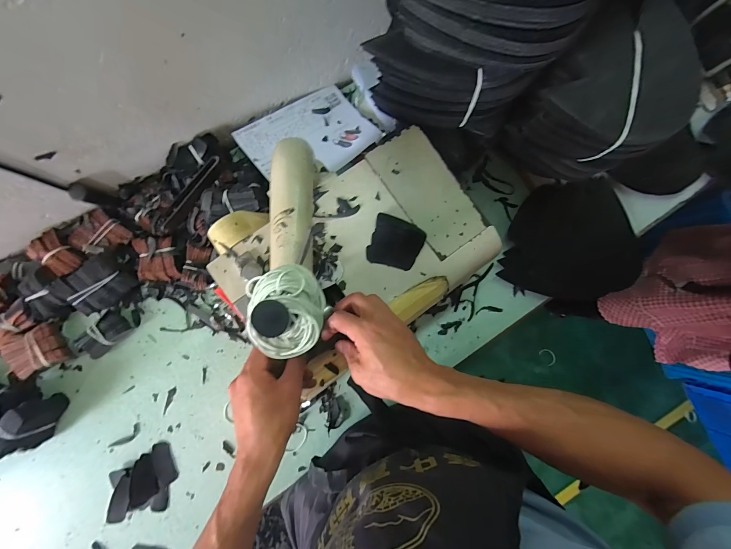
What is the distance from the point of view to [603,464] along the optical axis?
0.271m

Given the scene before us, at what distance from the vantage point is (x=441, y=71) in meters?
0.359

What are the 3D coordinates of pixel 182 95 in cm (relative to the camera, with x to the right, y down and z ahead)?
(-23.6, -23.1, 40.6)

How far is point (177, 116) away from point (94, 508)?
58.2cm

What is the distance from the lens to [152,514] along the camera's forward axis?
0.484m

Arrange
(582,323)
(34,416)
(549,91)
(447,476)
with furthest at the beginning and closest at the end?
(582,323) → (34,416) → (549,91) → (447,476)

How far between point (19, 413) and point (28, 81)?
0.416m

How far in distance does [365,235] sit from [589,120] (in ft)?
0.970

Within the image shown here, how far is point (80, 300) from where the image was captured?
474mm

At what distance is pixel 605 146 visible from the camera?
1.329ft

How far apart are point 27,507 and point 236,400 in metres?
0.458

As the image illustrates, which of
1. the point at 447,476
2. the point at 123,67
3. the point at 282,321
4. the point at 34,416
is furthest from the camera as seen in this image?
the point at 34,416

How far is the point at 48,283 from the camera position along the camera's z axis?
18.40 inches

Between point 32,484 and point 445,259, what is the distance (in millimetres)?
694

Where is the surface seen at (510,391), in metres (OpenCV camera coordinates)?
(0.137, 0.110, 0.298)

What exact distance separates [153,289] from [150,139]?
231 millimetres

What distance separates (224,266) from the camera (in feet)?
1.303

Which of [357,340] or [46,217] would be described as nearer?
[357,340]

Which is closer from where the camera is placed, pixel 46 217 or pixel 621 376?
pixel 46 217

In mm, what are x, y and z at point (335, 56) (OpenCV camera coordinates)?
(-50, -354, 512)

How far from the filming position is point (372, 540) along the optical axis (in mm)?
238

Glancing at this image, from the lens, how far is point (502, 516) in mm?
217

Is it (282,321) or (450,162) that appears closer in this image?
(282,321)
